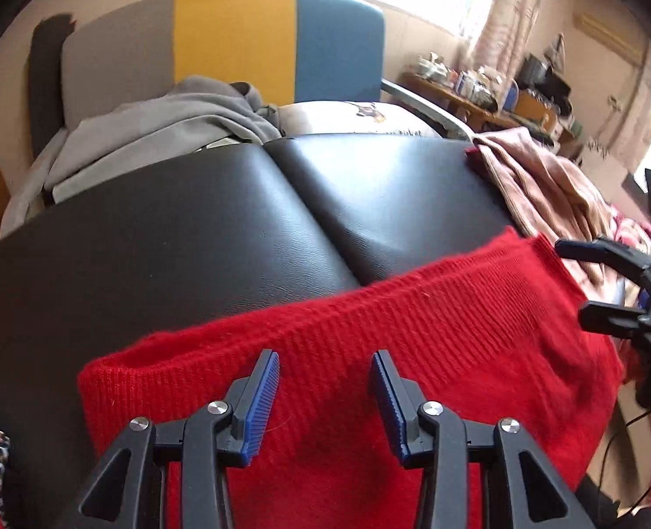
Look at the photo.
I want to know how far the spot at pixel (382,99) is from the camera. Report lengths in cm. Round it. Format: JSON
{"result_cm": 96}

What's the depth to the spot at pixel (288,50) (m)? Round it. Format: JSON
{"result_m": 0.66}

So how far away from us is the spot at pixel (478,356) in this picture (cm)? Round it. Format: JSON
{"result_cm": 14}

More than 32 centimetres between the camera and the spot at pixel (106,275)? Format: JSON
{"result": false}

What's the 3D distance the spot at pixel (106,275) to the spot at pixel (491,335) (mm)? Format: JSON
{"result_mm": 316}

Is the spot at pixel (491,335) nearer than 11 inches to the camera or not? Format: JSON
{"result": true}

